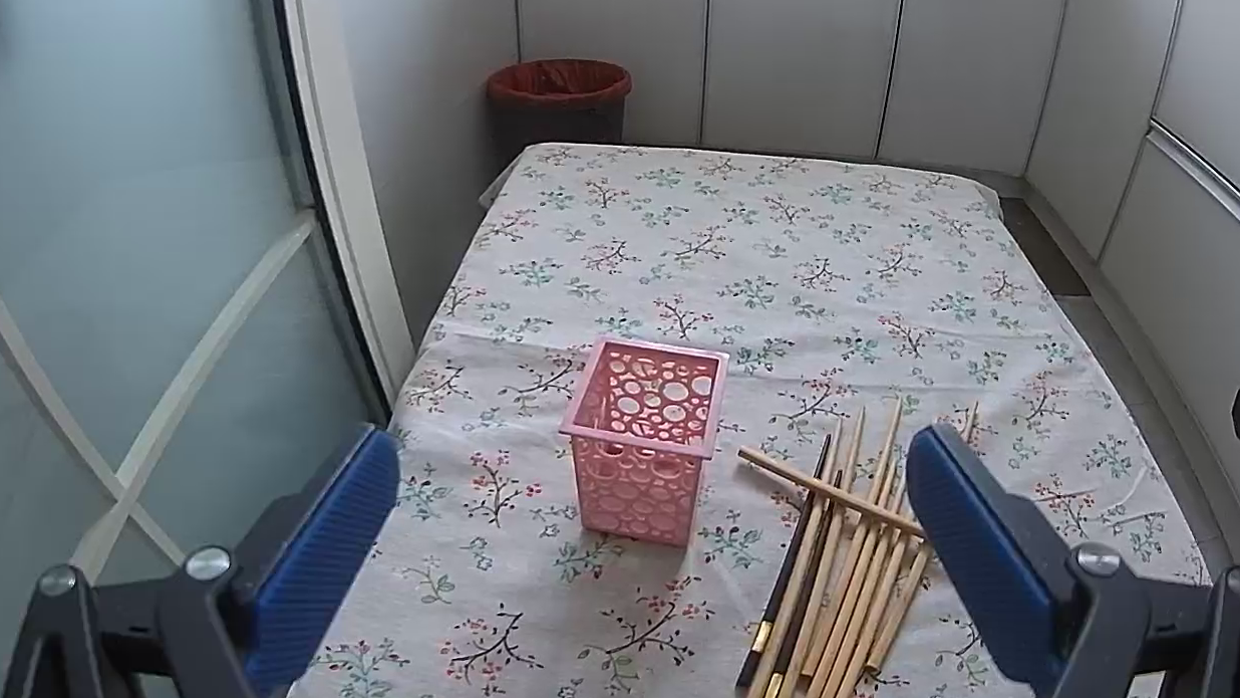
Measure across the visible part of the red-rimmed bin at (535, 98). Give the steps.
Real size ≈ 24.9 cm
Edges: (492, 116), (629, 92)
Size in pixels = √((629 - 492)² + (116 - 92)²) = 139 px
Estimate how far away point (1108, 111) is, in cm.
93.8
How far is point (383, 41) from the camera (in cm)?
68.5
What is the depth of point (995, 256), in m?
0.601
